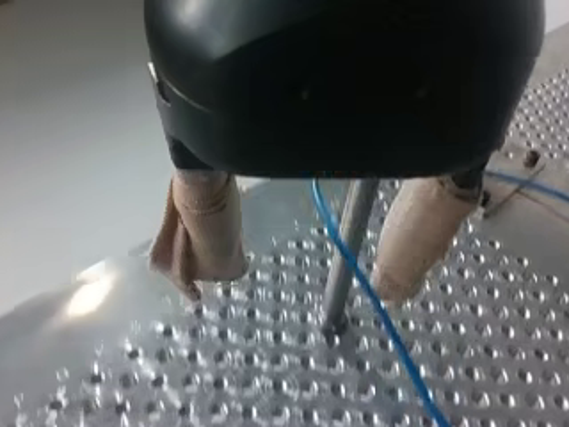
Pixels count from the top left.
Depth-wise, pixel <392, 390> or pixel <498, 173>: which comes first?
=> Pretty sure it's pixel <392, 390>.
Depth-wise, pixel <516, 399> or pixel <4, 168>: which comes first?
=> Pretty sure it's pixel <516, 399>.
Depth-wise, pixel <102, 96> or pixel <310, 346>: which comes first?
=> Pretty sure it's pixel <310, 346>.
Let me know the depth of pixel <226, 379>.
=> I'd estimate 25.8 centimeters.
